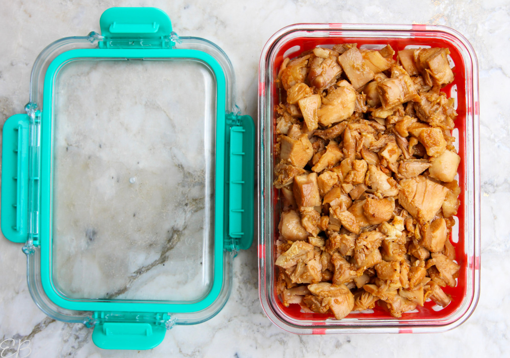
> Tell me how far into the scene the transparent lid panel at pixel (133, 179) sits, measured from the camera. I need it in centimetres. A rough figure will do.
approximately 29 centimetres
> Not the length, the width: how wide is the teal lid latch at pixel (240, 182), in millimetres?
approximately 18 millimetres
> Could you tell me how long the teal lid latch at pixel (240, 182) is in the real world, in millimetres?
approximately 96 millimetres
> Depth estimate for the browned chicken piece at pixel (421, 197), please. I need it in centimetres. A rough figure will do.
approximately 25 centimetres
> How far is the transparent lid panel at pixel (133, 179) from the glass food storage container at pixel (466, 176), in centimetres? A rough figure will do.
approximately 23 centimetres
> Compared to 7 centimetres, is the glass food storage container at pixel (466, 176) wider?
yes
